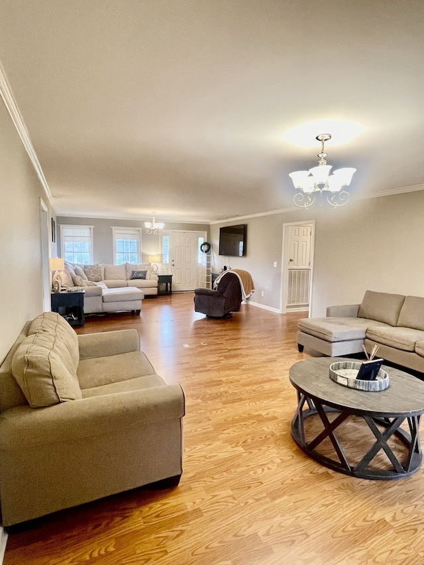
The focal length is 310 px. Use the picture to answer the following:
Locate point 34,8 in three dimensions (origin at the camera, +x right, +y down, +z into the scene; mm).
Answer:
(-718, -1108, 1261)

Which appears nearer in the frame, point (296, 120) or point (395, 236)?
point (296, 120)

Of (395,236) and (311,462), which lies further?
(395,236)

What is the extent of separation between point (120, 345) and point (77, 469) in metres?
1.36

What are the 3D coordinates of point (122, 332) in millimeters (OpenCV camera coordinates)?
(-852, 478, 2957)

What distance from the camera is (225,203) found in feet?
20.7

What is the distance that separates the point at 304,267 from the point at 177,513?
6369 mm

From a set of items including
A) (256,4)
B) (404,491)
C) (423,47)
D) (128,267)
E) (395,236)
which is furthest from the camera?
(128,267)

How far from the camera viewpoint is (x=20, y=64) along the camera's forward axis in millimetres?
1643

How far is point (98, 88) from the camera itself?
186 centimetres

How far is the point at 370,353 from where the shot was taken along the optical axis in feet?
13.0

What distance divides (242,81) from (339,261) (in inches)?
171

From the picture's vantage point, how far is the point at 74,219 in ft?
29.3

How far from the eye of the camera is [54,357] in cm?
172

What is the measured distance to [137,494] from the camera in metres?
1.82

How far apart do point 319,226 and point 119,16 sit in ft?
16.9

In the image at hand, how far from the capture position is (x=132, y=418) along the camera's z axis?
64.7 inches

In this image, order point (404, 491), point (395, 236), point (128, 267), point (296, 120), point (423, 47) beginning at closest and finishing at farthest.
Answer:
point (423, 47) < point (404, 491) < point (296, 120) < point (395, 236) < point (128, 267)

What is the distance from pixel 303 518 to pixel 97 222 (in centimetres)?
894

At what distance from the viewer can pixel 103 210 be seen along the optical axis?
313 inches

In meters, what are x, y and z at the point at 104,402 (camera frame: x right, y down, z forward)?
(-0.56, 0.63, 1.63)

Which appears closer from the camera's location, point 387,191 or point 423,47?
point 423,47

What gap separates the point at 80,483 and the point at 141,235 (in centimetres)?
862
